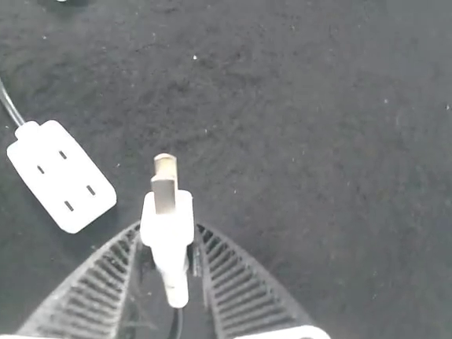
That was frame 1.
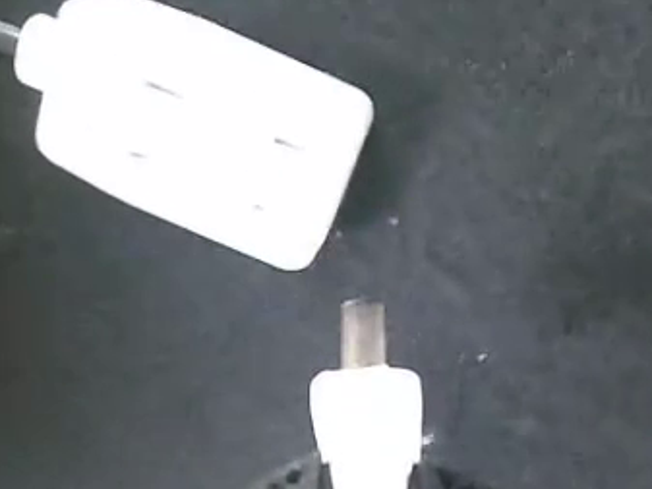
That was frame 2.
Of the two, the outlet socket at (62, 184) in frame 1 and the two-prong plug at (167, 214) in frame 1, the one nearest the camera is the two-prong plug.
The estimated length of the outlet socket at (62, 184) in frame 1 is 0.06 m.
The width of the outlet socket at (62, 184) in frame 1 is 0.03 m.
